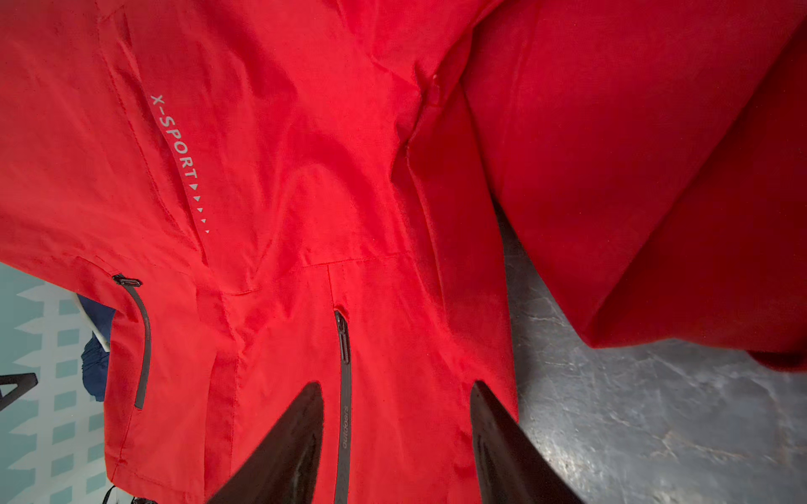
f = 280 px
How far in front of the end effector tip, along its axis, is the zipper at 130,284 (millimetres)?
approx. 221 millimetres
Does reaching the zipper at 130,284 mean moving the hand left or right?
left
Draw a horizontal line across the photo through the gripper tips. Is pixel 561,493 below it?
yes
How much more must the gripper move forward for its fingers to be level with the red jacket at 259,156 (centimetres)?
approx. 12 centimetres
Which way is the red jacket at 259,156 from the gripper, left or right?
left
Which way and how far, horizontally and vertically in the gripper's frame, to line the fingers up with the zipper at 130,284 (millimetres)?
left 326 millimetres; down 106 millimetres
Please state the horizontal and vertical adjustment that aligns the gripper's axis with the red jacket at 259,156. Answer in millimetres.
left 90 millimetres; up 54 millimetres
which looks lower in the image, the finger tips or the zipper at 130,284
the finger tips
